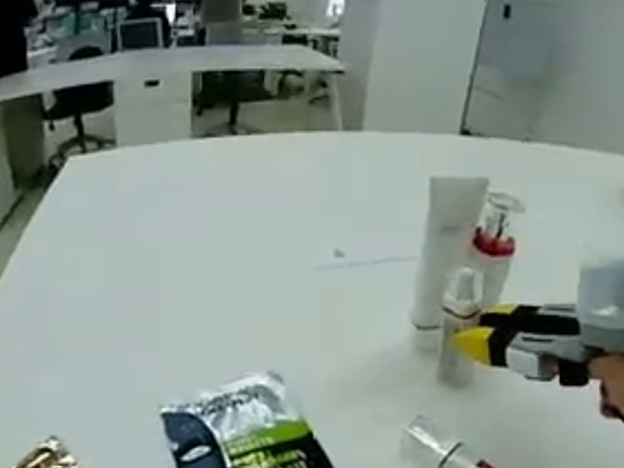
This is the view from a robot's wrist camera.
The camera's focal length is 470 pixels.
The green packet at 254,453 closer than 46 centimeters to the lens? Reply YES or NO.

YES

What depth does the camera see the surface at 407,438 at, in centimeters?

34 centimeters

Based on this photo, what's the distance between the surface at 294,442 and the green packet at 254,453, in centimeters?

3 centimeters

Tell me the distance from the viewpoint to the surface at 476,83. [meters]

3.52 meters

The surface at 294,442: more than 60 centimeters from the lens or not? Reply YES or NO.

NO

